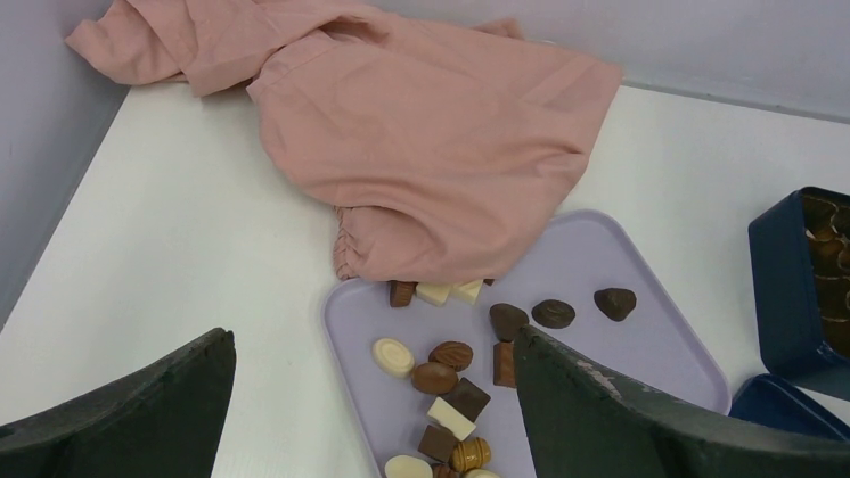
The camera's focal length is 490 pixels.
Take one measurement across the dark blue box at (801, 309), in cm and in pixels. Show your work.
True size ~ 18.3 cm
Edges: (801, 189), (801, 386)
Apparent size = 386 - 189 = 197 px
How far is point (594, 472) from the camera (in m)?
0.093
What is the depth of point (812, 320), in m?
0.399
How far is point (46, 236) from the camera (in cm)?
45.3
